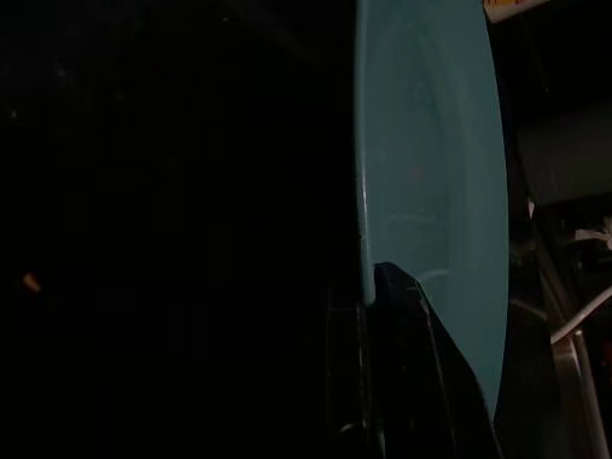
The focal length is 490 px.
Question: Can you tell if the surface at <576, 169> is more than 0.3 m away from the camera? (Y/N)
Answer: Y

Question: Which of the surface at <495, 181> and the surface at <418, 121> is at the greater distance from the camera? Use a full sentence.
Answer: Of the surface at <495, 181> and the surface at <418, 121>, the more distant from the viewpoint is the surface at <495, 181>.

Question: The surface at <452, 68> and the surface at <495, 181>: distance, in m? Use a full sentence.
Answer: The straight-line distance between the surface at <452, 68> and the surface at <495, 181> is 0.068 m.

